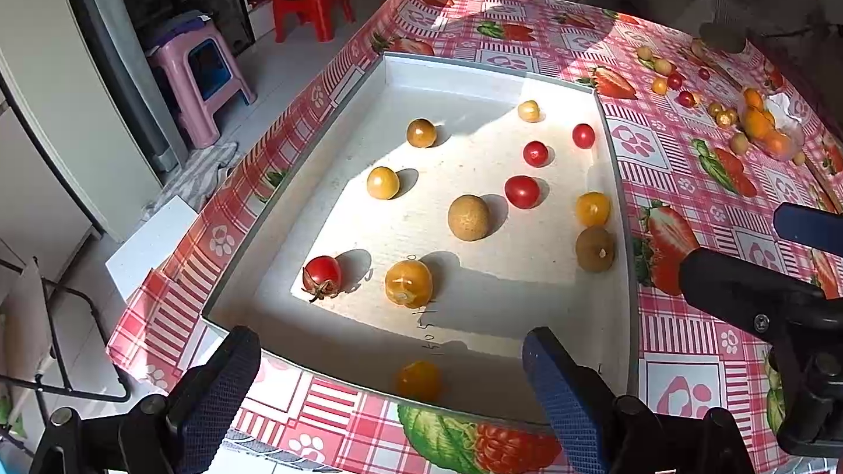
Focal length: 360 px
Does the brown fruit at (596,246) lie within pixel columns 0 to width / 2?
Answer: no
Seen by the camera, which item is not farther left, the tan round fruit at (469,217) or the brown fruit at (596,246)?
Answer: the brown fruit
